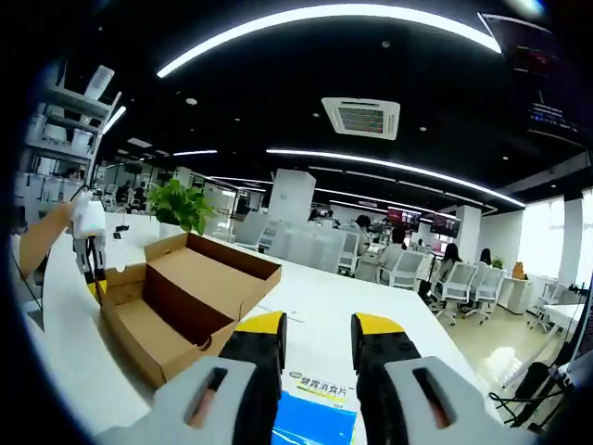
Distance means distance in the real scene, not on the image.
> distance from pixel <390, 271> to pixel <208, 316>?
253.2 cm
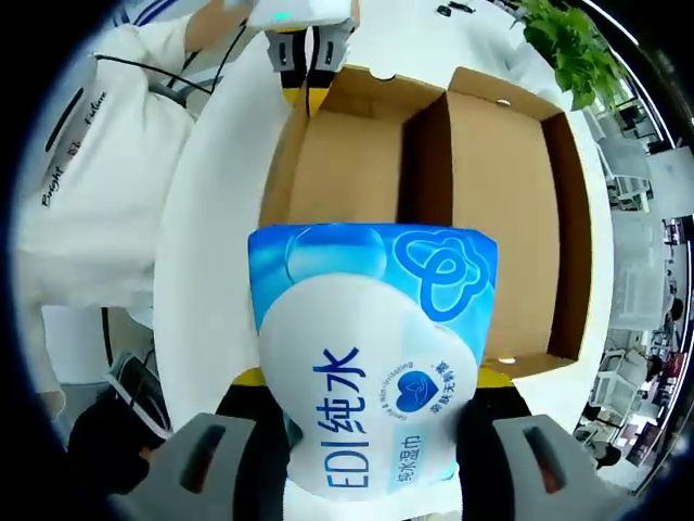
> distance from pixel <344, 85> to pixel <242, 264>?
24.0 cm
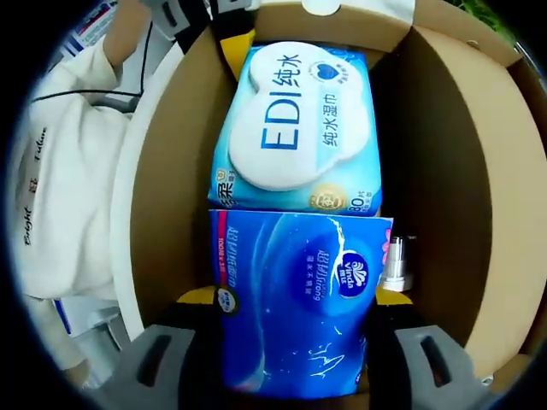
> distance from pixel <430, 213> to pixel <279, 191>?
9.8 cm
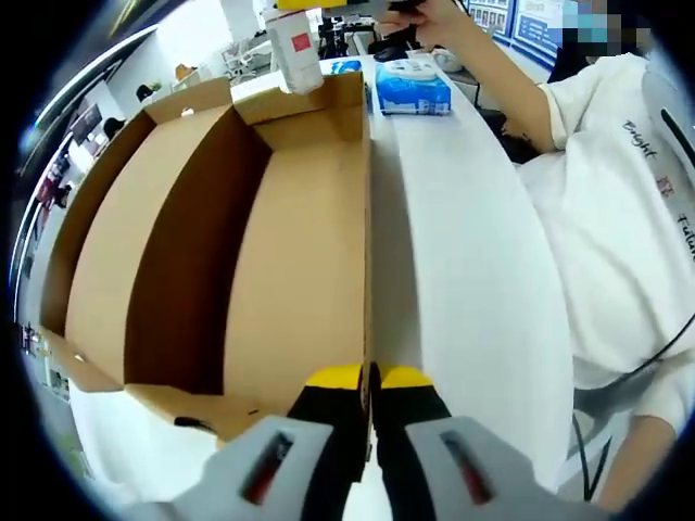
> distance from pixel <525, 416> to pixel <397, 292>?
15.3 cm
